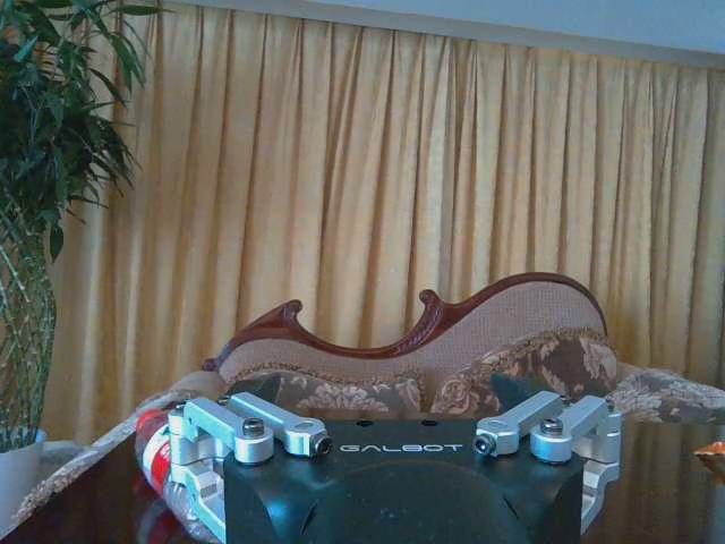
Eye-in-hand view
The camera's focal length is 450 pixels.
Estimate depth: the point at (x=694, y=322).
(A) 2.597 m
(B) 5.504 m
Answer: A
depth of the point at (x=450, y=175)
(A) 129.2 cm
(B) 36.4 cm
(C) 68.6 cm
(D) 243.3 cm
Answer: D
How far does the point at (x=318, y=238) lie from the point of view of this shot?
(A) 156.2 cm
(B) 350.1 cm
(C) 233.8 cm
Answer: C
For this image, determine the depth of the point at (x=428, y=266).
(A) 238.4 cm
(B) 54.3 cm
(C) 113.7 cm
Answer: A
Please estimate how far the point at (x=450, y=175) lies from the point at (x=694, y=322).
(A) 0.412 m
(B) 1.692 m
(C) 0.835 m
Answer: B
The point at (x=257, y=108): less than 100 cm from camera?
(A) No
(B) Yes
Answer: A
